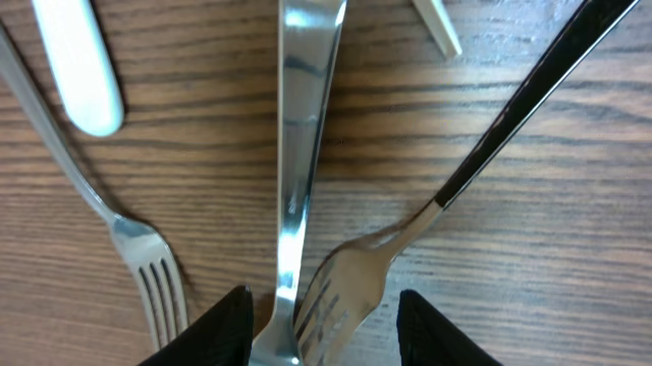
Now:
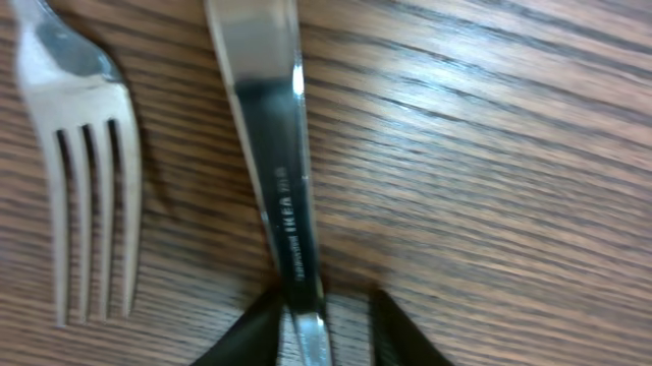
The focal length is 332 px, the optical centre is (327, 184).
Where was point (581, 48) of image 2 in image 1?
[426, 100]
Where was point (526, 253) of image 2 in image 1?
[448, 263]
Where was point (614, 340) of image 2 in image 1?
[567, 324]
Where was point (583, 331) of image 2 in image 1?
[531, 320]
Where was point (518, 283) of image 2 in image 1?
[451, 287]
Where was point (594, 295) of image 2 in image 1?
[528, 288]
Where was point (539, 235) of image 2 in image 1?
[453, 247]
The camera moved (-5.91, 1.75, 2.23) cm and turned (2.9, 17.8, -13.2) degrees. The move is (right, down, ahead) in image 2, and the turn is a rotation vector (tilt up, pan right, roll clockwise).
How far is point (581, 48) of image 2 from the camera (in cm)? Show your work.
In image 1: (426, 100)
Lens distortion: small
Without the rotation = (426, 100) rotated by (-2.9, -17.8, 13.2) degrees = (334, 133)
Parallax in x = 334 − 581 = -247 px
Pixels from centre = 334 − 327 = 7 px
Depth = (focal length × move right − pixels from centre × move ahead) ÷ parallax = (332 × (-5.91) − 7 × 2.23) ÷ (-247) = (-1962.12 − 15.61) ÷ (-247) = -1977.73 ÷ (-247) = 8.0 cm
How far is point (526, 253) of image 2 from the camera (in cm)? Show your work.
In image 1: (448, 263)
Lens distortion: small
Without the rotation = (448, 263) rotated by (-2.9, -17.8, 13.2) degrees = (320, 289)
Parallax in x = 320 − 526 = -206 px
Pixels from centre = 320 − 327 = -7 px
Depth = (focal length × move right − pixels from centre × move ahead) ÷ parallax = (332 × (-5.91) − (-7) × 2.23) ÷ (-206) = (-1962.12 − (-15.61)) ÷ (-206) = -1946.51 ÷ (-206) = 9.4 cm
